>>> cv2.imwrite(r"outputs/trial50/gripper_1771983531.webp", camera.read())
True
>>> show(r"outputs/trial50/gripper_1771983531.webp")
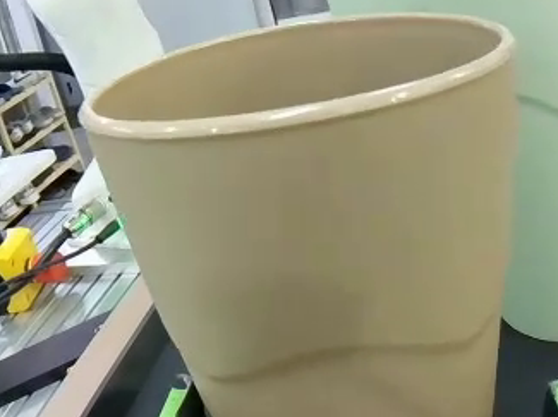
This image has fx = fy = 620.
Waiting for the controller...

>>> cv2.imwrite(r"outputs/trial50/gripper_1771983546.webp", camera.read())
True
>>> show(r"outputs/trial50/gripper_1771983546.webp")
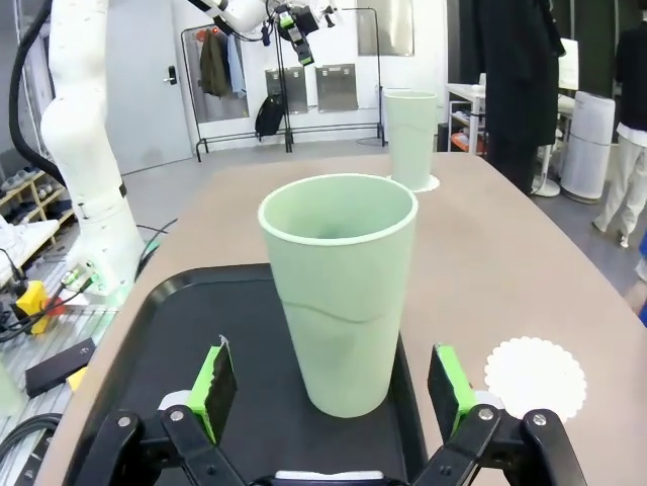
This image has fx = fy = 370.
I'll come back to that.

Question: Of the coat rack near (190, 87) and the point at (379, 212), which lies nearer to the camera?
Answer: The point at (379, 212) is nearer.

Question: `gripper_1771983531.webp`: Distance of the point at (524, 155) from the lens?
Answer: Its depth is about 208 mm.

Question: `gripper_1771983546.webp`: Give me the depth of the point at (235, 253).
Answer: I'd estimate 467 mm.

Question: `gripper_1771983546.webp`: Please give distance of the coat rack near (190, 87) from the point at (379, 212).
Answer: I'd say 4001 mm.

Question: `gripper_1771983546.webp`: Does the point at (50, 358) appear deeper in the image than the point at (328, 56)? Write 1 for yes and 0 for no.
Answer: 0

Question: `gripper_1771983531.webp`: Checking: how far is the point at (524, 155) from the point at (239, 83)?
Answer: It's about 121 mm.

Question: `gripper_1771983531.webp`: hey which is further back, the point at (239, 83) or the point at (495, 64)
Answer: My answer is the point at (239, 83).

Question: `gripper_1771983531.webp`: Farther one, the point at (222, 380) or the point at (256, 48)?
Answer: The point at (256, 48) is further.

